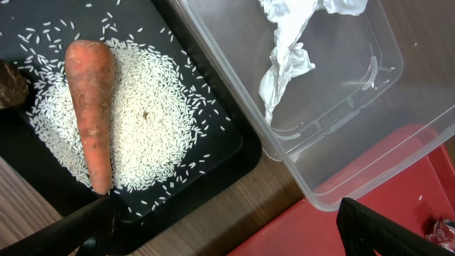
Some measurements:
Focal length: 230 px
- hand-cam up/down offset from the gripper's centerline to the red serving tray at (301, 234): Down 17.9 cm.
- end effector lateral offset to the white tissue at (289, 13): Right 5.5 cm.
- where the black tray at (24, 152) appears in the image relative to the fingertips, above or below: Above.
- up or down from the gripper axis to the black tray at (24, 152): Down.
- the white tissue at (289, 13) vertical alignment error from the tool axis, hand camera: Up 7.4 cm.
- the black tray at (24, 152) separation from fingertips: 22.6 cm.
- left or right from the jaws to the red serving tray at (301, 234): Right.
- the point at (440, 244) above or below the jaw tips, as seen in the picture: Below.
